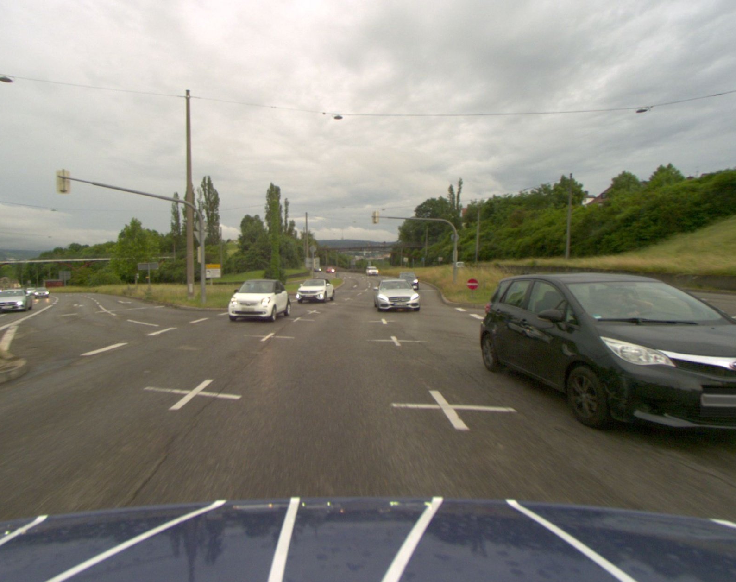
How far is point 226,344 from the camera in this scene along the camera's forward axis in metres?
10.3

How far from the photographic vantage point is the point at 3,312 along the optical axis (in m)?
21.6

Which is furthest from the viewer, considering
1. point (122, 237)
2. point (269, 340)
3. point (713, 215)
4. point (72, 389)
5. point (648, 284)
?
point (122, 237)

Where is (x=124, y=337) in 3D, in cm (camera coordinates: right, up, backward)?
(-708, -136, -1110)

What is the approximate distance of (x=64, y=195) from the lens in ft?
50.9

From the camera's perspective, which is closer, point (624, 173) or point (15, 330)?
point (15, 330)

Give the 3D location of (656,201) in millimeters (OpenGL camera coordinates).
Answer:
(27786, 8945, -47825)

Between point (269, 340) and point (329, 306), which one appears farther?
point (329, 306)

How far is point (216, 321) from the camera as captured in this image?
597 inches

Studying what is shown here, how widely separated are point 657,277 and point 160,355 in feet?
115

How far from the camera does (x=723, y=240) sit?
3671cm

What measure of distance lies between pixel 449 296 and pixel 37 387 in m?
23.6

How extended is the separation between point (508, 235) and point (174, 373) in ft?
266

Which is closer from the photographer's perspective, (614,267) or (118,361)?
(118,361)

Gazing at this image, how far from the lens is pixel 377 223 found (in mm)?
34753

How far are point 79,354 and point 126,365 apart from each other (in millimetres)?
2059

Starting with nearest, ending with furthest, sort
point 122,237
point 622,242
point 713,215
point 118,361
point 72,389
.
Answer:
point 72,389, point 118,361, point 713,215, point 622,242, point 122,237

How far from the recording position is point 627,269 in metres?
38.4

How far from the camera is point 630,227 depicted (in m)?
49.6

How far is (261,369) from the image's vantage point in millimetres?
7537

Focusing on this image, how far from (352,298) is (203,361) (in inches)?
917

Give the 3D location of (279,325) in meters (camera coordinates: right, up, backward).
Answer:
(-3.31, -1.24, -14.77)

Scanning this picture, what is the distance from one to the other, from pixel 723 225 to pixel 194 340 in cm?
4651
